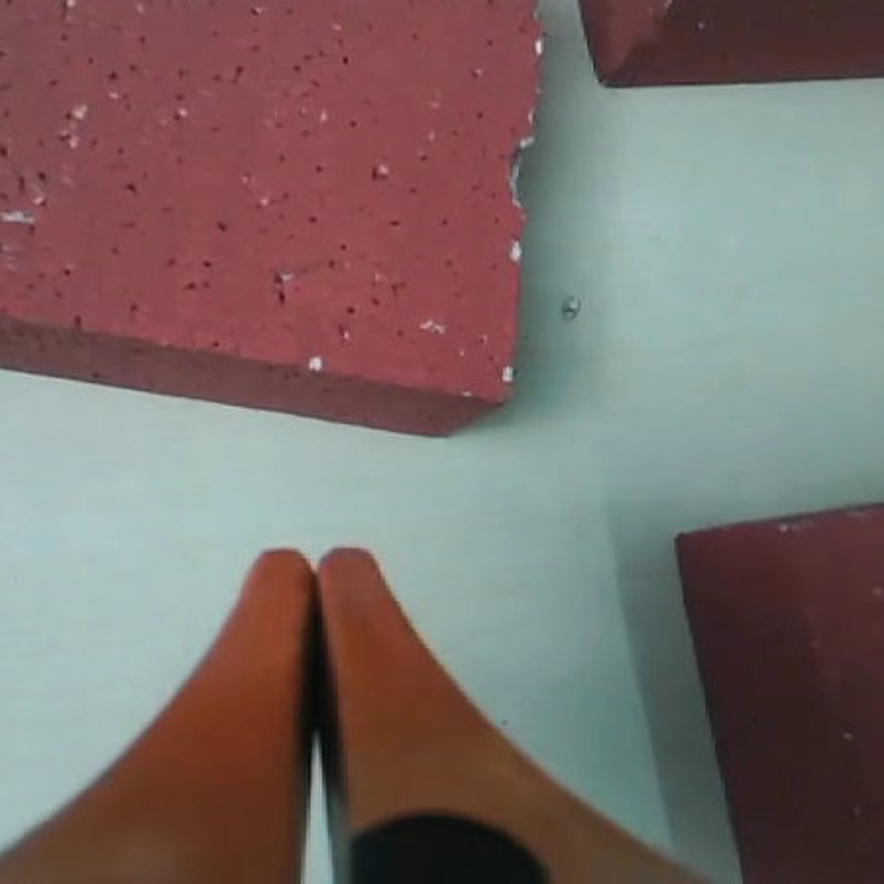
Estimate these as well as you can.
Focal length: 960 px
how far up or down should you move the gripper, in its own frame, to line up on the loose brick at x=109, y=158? 4 cm up
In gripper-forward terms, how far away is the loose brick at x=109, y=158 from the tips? 10 cm
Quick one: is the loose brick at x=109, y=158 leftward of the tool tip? yes
